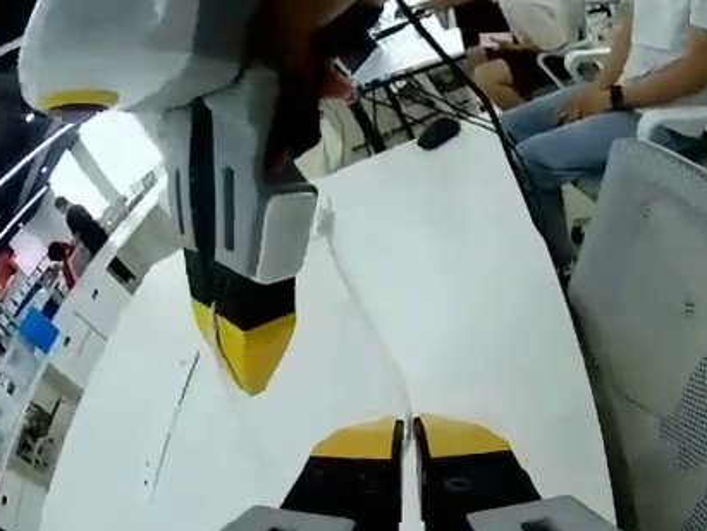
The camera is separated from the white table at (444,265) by 44.0 centimeters.
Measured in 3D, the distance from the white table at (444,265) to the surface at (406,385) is 16.3 centimeters.
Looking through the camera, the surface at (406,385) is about 35.0 centimeters away.
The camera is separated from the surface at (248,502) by 33.7 centimeters.
